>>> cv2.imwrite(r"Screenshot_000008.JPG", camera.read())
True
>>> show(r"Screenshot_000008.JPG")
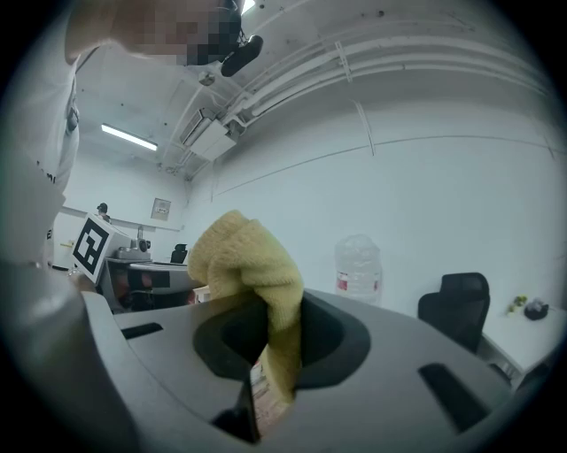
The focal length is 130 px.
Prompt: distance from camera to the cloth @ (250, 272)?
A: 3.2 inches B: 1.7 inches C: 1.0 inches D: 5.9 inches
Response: A

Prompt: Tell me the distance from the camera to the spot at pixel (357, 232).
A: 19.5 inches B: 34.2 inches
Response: B

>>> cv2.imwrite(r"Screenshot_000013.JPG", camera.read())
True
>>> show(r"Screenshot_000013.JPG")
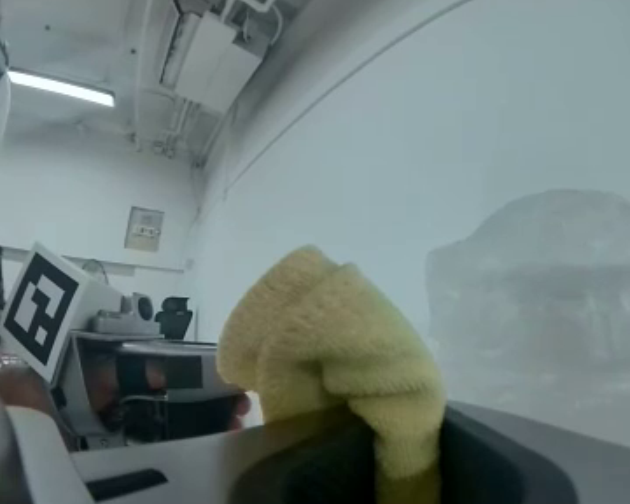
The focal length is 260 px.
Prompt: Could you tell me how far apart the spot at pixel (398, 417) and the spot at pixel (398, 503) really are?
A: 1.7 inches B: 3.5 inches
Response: A

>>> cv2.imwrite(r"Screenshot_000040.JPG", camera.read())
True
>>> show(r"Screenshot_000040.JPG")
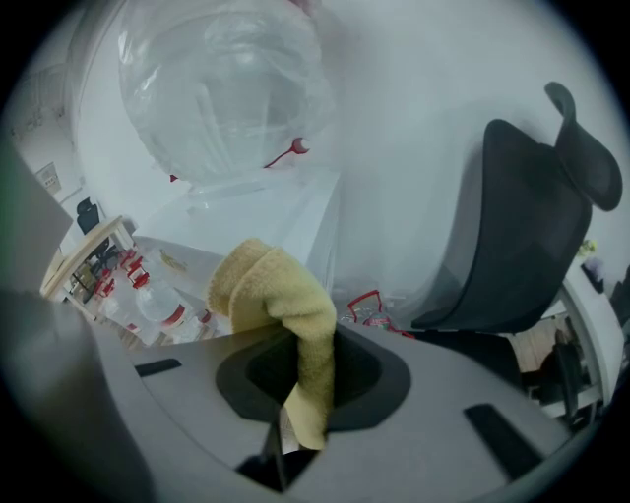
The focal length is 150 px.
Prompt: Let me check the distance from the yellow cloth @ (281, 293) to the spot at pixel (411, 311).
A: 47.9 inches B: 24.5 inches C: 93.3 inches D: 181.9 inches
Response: B

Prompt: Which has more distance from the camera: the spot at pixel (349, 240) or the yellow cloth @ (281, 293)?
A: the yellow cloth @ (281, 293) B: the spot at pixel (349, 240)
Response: B

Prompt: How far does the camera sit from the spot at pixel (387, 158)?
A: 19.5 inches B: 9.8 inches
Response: B

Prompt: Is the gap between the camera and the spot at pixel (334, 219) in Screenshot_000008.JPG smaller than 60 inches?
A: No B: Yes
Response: B

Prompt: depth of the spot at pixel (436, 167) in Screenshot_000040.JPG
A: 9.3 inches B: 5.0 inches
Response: A

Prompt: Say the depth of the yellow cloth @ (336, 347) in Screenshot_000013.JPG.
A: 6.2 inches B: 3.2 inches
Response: B

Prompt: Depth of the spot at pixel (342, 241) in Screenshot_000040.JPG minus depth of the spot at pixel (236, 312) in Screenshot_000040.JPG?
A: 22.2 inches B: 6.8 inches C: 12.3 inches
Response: C

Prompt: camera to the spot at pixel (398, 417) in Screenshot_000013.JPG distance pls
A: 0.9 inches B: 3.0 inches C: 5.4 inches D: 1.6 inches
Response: B

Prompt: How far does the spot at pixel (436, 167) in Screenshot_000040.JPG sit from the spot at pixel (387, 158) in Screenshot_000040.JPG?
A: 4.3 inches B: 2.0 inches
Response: A

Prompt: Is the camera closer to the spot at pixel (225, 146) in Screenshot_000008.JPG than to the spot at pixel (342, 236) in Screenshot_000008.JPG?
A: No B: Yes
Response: A

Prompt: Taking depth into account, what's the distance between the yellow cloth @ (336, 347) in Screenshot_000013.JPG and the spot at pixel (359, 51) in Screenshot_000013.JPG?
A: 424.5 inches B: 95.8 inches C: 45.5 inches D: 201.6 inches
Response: C

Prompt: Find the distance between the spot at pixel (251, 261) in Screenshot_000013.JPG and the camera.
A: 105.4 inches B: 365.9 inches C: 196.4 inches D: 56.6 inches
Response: D

